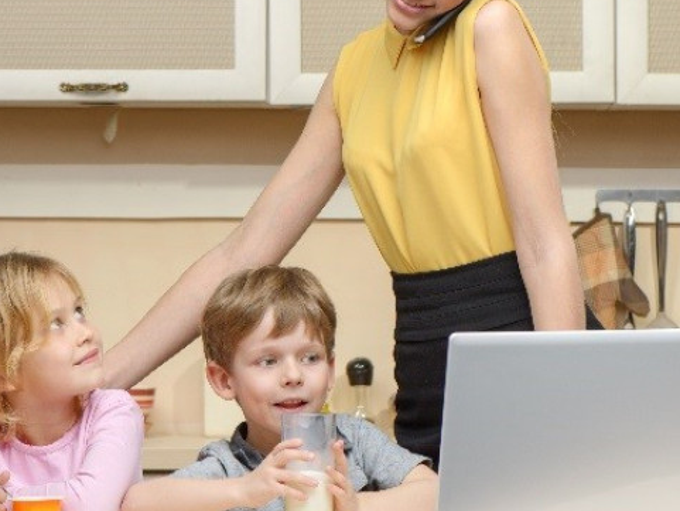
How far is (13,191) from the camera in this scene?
586 cm

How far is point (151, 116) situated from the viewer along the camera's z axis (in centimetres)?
589

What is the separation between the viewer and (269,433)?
10.6 feet

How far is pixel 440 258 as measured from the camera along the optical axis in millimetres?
3408

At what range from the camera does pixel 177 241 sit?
591 centimetres

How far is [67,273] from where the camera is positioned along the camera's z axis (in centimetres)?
310

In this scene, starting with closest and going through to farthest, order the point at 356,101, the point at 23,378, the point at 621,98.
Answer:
the point at 23,378 → the point at 356,101 → the point at 621,98

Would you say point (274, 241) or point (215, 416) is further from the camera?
point (215, 416)

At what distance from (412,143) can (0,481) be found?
0.76 m

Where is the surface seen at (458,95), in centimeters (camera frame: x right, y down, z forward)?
(14, -19, 332)

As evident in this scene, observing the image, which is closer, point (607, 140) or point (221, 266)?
point (221, 266)

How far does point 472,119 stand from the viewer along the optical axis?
3.31m

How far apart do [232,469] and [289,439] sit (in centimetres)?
44

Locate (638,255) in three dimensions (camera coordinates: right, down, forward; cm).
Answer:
(63, 0, 591)

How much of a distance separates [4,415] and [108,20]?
2.41 m

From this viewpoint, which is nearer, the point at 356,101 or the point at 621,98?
the point at 356,101

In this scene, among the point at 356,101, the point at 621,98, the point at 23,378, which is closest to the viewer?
the point at 23,378

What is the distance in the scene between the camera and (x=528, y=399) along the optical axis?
241cm

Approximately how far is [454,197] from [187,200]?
2592 millimetres

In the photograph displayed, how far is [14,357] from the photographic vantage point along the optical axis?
9.77 ft

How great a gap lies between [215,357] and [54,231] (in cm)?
265

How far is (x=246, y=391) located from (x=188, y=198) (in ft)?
8.78

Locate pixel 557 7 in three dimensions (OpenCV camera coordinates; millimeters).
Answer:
(417, -474, 5387)
